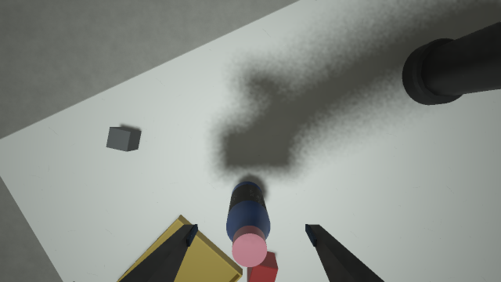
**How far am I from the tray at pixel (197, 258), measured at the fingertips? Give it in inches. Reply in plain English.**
The tray at pixel (197, 258) sits 8.6 inches from the gripper's fingertips.

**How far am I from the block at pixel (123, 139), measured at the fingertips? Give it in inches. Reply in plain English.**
The block at pixel (123, 139) sits 8.4 inches from the gripper's fingertips.

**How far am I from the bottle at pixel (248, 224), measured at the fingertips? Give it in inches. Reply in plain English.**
The bottle at pixel (248, 224) sits 2.2 inches from the gripper's fingertips.

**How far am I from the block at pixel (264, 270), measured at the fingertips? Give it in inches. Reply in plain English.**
The block at pixel (264, 270) sits 7.1 inches from the gripper's fingertips.

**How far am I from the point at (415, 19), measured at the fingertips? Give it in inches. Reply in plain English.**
The point at (415, 19) sits 14.4 inches from the gripper's fingertips.

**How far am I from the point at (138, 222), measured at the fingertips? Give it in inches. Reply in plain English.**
The point at (138, 222) sits 9.4 inches from the gripper's fingertips.

